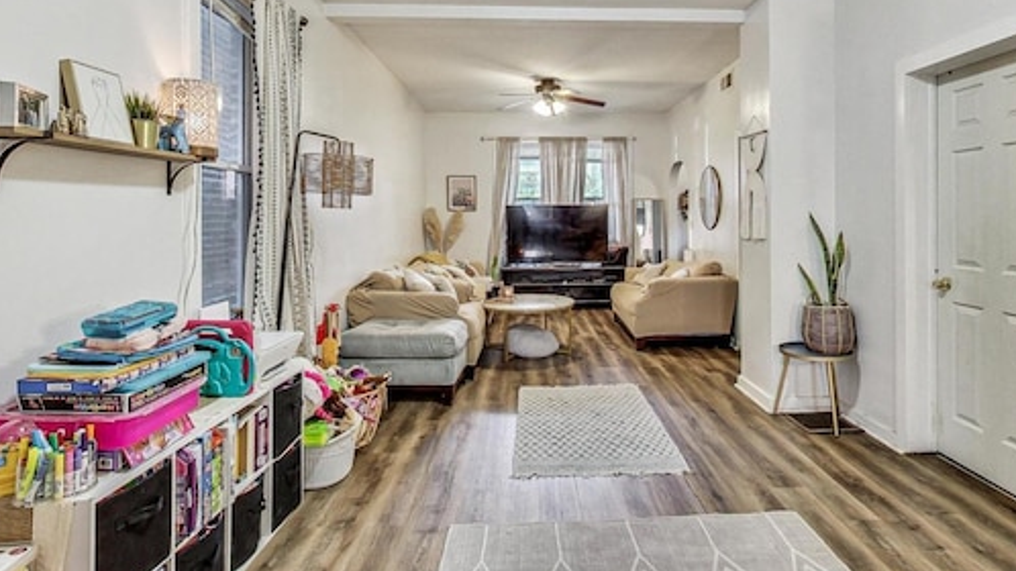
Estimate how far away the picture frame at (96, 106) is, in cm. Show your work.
Opposite edges: (60, 60), (132, 143)
True size ~ 32.9 cm
Size in the image = sqrt((132 - 60)**2 + (143 - 60)**2) = 110 px
Focal length ~ 570 px
Depth = focal length * true size / size in the image = 570 * 32.9 / 110 = 170.5 cm
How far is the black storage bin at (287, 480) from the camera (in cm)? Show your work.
Opposite edges: (300, 442), (271, 530)
True size ~ 38.2 cm
Size in the image = sqrt((300 - 271)**2 + (530 - 442)**2) = 93 px
Depth = focal length * true size / size in the image = 570 * 38.2 / 93 = 234.1 cm
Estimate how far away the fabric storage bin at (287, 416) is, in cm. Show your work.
Opposite edges: (299, 374), (273, 457)
True size ~ 35.8 cm
Size in the image = sqrt((299 - 273)**2 + (457 - 374)**2) = 87 px
Depth = focal length * true size / size in the image = 570 * 35.8 / 87 = 234.6 cm
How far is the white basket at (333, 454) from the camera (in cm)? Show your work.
Opposite edges: (358, 422), (305, 489)
True size ~ 40.3 cm
Size in the image = sqrt((358 - 305)**2 + (489 - 422)**2) = 85 px
Depth = focal length * true size / size in the image = 570 * 40.3 / 85 = 270.2 cm
